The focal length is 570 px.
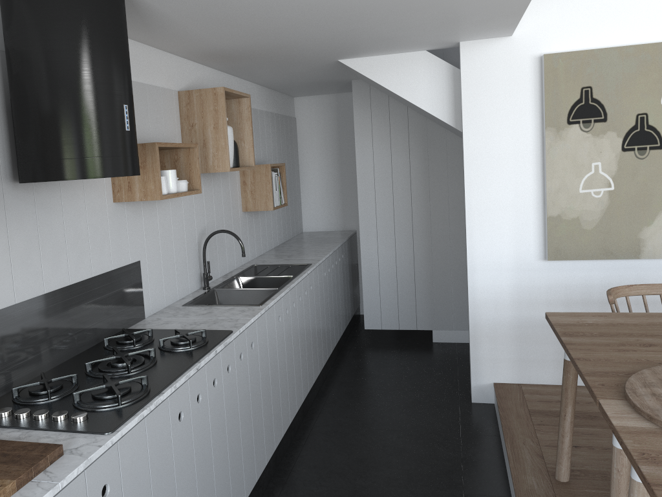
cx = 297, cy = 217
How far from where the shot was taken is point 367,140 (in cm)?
490

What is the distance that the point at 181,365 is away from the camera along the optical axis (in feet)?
7.04

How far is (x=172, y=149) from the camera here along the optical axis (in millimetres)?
2989

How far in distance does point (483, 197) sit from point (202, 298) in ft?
5.97

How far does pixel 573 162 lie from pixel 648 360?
1706mm

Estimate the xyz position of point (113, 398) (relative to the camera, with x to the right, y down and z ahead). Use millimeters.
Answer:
(-593, 583, 1842)

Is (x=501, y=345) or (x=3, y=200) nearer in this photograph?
(x=3, y=200)

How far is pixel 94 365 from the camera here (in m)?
2.20

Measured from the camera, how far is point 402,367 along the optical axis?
4.40 meters

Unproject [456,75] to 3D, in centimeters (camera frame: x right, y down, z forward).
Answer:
(102, -92, 367)

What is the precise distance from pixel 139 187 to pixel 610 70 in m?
2.68

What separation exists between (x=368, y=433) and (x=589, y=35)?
2.66 metres

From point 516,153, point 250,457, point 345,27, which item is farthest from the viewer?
point 516,153

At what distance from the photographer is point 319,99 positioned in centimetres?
584

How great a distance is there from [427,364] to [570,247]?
1.54 m

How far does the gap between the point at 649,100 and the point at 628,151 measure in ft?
0.98

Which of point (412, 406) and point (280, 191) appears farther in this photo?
point (280, 191)

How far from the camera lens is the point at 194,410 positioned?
2115 millimetres

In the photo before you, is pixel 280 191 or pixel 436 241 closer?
pixel 280 191

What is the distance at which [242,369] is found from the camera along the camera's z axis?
2.60m

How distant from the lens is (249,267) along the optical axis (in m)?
4.11

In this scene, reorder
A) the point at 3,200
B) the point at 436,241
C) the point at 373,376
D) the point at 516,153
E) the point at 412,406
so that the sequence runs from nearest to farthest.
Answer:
the point at 3,200
the point at 516,153
the point at 412,406
the point at 373,376
the point at 436,241

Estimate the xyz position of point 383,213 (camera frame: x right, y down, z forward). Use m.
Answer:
(0.74, -0.04, 4.93)
